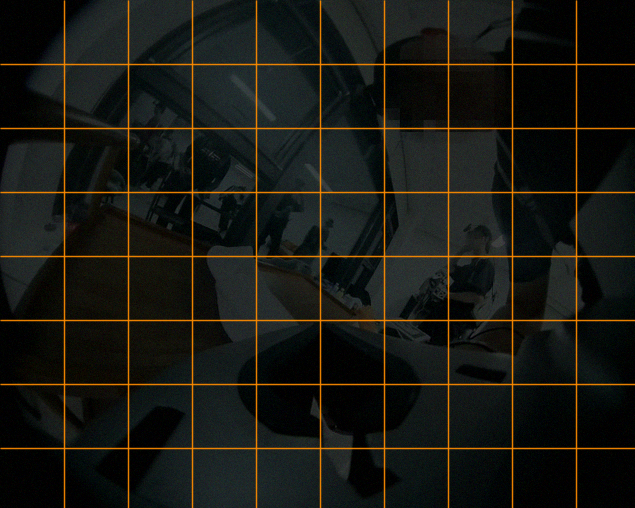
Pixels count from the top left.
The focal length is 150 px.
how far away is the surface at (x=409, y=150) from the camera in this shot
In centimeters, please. ~161cm
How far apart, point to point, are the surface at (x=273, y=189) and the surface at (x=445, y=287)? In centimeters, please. ~137cm
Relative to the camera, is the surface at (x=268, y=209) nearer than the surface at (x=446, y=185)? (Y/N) Y
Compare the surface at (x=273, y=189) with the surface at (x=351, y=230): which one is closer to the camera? the surface at (x=273, y=189)
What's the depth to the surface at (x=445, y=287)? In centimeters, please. ~93cm
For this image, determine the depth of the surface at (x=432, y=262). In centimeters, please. ~308cm
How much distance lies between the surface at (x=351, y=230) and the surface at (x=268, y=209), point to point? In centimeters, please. ~154cm
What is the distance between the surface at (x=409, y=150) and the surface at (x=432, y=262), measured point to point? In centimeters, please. ~264cm
